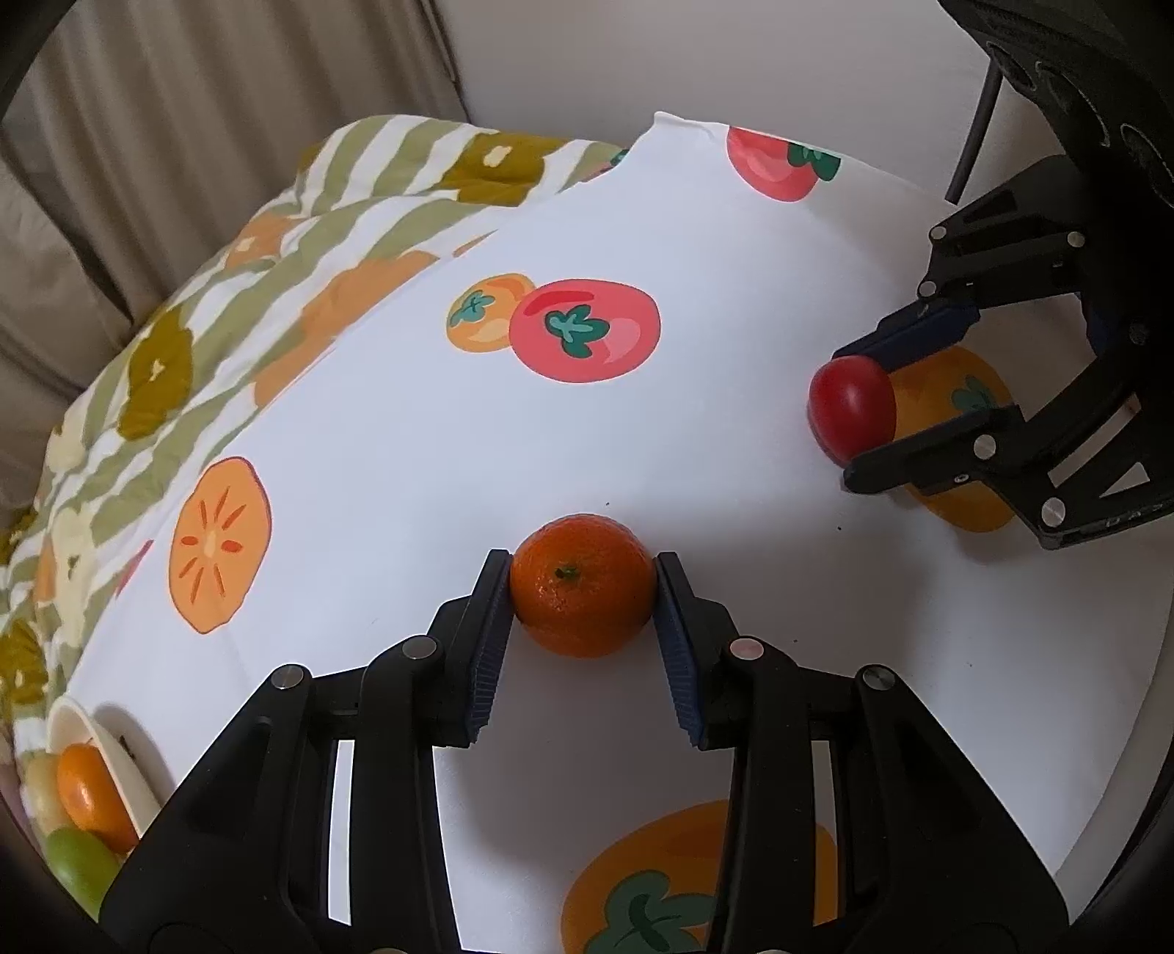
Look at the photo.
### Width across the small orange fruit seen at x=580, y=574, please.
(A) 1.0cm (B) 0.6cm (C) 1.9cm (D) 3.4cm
D

